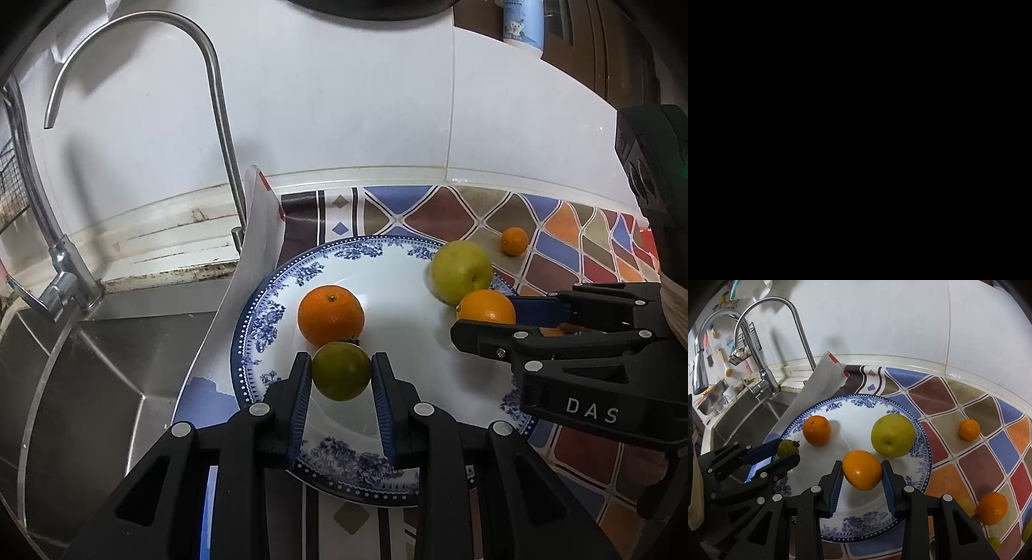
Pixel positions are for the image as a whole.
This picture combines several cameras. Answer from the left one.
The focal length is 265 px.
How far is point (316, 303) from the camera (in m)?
0.158
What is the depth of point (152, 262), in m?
0.276
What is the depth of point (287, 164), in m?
0.266
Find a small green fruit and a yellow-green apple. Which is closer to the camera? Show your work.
Small green fruit: pixel (340, 376), depth: about 10.9 cm
Yellow-green apple: pixel (462, 272), depth: about 16.7 cm
Depths: 10.9 < 16.7
Closer: small green fruit
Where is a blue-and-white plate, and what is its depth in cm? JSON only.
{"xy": [266, 302], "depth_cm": 19.2}
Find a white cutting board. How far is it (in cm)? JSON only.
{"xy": [254, 242], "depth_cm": 19.4}
